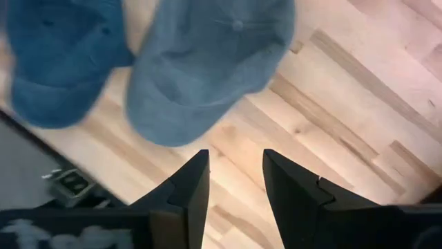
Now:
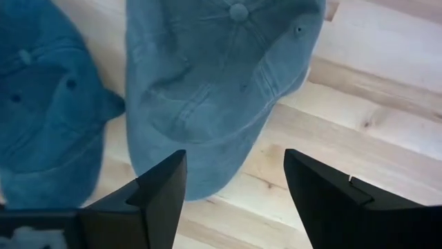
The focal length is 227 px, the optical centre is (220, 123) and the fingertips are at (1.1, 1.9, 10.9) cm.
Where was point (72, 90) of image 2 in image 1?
[105, 35]
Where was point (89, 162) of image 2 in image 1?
[90, 94]
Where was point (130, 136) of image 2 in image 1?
[130, 84]
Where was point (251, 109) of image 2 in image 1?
[225, 91]
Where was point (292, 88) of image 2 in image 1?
[256, 89]
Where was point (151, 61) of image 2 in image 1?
[168, 36]
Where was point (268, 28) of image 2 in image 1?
[253, 44]
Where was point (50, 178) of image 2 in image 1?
[57, 95]
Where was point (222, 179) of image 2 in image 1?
[187, 138]
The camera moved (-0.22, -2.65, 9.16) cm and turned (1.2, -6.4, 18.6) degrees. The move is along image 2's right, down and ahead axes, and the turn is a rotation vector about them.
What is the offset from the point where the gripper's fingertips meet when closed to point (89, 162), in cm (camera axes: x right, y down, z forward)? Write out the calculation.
Same point in image 1: (90, 94)
Lens distortion: small
Without the rotation = (90, 94) rotated by (-1.2, 6.4, -18.6) degrees = (120, 137)
Disparity in x = 120 − 89 = 31 px
Pixels from centre = 120 − 220 = -100 px
Depth = (focal length × move right − pixels from centre × move ahead) ÷ disparity = (227 × (-0.22) − (-100) × 9.16) ÷ 31 = (-49.94 − (-916)) ÷ 31 = 866.06 ÷ 31 = 27.9 cm
Right of the camera ≈ -16.3 cm
Down from the camera ≈ 4.8 cm
Offset = (right, down, depth) − fingertips = (-16.3, 4.8, 27.9) − (1.1, 1.9, 10.9) = (-17.4, 2.9, 17.0) cm
Between the fingers? no
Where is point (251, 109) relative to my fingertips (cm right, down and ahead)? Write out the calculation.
Same point in image 1: (225, 91)
Lens distortion: small
Without the rotation = (225, 91) rotated by (-1.2, 6.4, -18.6) degrees = (240, 92)
Disparity in y = 92 − 109 = -17 px
Pixels from centre = 92 − 123 = -31 px
Depth = (focal length × move down − pixels from centre × move ahead) ÷ disparity = (227 × (-2.65) − (-31) × 9.16) ÷ (-17) = (-601.55 − (-283.96)) ÷ (-17) = -317.59 ÷ (-17) = 18.7 cm
Right of the camera = (x − centre x) × depth ÷ focal length = (251 − 220) × 18.7 ÷ 227 = 2.6 cm
Down from the camera = (y − centre y) × depth ÷ focal length = (109 − 123) × 18.7 ÷ 227 = -1.2 cm
Offset = (right, down, depth) − fingertips = (2.6, -1.2, 18.7) − (1.1, 1.9, 10.9) = (1.5, -3.1, 7.8) cm
Between the fingers? no
